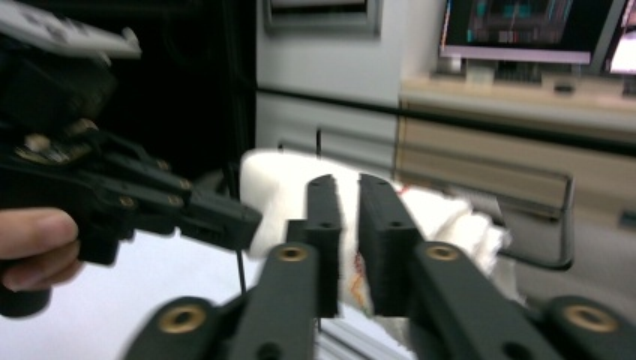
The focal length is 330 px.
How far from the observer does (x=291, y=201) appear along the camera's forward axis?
0.188m

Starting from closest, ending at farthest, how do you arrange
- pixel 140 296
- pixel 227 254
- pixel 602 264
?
1. pixel 140 296
2. pixel 227 254
3. pixel 602 264

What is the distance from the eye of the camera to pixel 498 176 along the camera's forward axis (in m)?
1.281

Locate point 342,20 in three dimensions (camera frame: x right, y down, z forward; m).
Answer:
(0.107, -0.675, 1.374)

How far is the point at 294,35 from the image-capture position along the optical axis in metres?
1.551

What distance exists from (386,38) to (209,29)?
78.1 cm

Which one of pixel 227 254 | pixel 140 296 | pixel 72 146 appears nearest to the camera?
pixel 72 146

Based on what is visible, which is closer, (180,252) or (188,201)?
(188,201)

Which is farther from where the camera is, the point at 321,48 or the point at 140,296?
the point at 321,48

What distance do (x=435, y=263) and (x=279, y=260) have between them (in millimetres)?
32

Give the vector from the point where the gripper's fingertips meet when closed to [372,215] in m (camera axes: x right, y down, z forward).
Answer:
(0.005, 0.002, -0.030)

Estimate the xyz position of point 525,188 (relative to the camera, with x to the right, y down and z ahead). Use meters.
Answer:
(0.795, 0.033, 1.235)

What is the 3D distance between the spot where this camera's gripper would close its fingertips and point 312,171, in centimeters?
8.5

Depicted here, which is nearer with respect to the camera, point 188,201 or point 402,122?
point 188,201

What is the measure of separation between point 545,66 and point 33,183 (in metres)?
1.779

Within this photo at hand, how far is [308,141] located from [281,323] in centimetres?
170.1

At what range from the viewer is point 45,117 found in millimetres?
154

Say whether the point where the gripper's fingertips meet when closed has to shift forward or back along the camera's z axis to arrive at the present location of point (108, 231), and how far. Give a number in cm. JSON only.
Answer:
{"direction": "forward", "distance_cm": 3.8}

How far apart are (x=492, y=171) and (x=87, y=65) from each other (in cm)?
138.4

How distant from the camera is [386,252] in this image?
0.077 m

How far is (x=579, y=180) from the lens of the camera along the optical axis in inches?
44.10

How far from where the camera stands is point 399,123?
1.411 meters

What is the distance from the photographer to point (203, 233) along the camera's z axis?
17.9 centimetres

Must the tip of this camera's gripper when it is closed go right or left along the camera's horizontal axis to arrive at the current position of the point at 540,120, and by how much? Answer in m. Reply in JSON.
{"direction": "right", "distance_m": 0.743}

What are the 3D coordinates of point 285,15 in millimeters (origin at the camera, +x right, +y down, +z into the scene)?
(-149, -776, 1536)

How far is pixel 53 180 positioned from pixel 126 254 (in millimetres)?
469

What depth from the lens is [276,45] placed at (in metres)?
1.638
